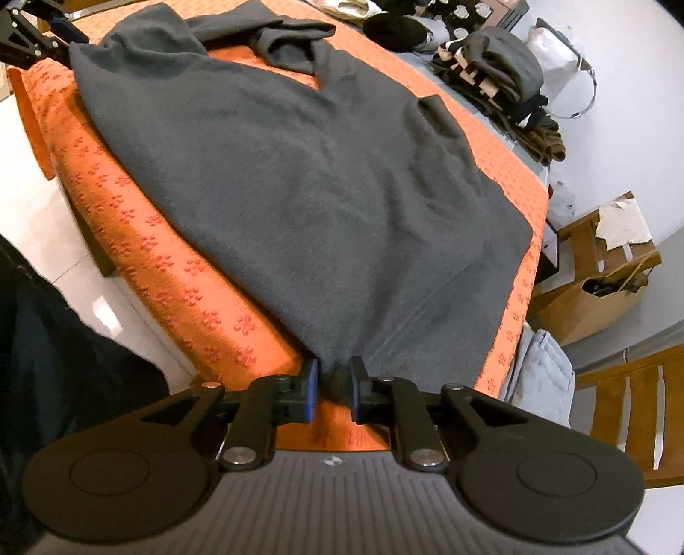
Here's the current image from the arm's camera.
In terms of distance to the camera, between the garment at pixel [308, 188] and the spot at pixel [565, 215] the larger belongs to the spot at pixel [565, 215].
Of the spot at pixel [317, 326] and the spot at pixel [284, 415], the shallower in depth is the spot at pixel [284, 415].
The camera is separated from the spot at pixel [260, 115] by 0.249 m.
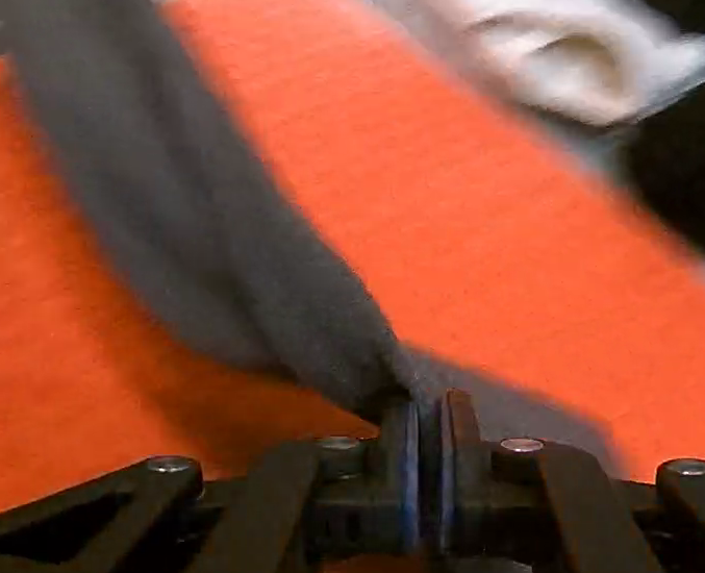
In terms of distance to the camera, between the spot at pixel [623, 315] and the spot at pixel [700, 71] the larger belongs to the spot at pixel [700, 71].
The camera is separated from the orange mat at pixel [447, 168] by 0.435 m.
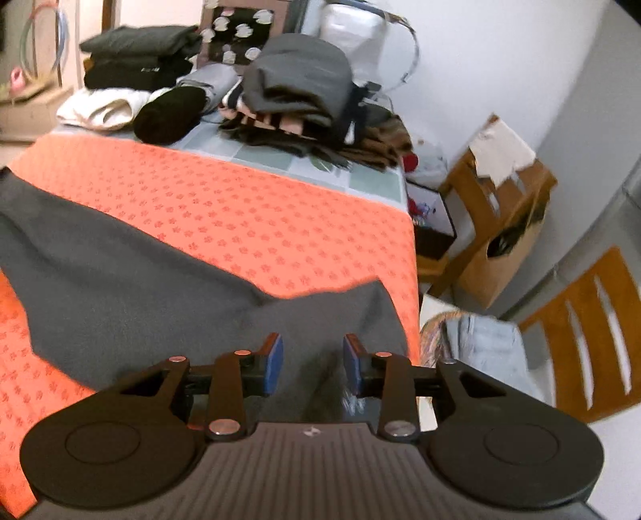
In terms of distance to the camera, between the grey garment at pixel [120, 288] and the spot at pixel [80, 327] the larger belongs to the grey garment at pixel [120, 288].
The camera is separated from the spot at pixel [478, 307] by 0.843 m.
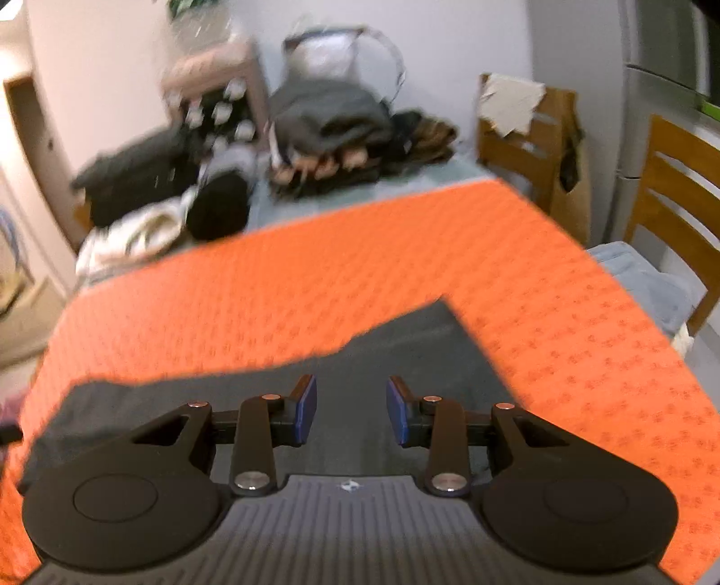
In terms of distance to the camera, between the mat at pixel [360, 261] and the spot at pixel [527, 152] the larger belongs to the spot at pixel [527, 152].
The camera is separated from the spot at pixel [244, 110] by 0.762 m.
